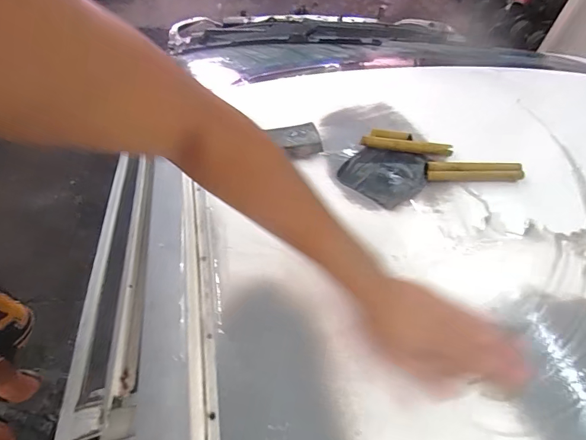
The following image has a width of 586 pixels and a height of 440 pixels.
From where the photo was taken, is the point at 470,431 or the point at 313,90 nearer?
the point at 470,431

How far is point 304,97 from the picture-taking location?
2.837 ft

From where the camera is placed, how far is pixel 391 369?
1.332 ft

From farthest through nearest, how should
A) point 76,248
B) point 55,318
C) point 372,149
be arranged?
point 76,248
point 55,318
point 372,149

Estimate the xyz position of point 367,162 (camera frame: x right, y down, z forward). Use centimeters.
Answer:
(11.2, -8.7, 59.8)

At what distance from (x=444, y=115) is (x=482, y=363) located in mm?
582

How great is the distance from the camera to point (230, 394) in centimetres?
41.8

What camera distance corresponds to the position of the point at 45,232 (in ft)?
6.74

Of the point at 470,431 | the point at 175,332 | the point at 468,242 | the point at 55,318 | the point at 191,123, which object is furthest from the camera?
the point at 55,318

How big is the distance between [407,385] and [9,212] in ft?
7.38

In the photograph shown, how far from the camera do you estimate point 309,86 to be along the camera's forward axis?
33.36 inches

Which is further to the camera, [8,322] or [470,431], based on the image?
[8,322]

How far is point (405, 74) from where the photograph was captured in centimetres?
87.0

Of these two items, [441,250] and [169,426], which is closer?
[169,426]

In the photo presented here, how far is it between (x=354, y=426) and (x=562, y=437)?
19.7cm

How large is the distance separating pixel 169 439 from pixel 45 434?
91.8 centimetres

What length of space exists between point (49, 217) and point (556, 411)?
2272 mm

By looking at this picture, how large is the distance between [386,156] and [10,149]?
2110 millimetres

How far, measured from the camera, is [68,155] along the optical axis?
2.05 metres

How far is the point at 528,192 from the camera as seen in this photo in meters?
0.57

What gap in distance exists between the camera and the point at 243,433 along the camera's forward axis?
393 millimetres

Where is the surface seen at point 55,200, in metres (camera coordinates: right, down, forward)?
(-1.240, -0.104, 2.082)

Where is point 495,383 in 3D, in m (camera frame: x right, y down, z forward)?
(0.202, 0.164, 0.400)
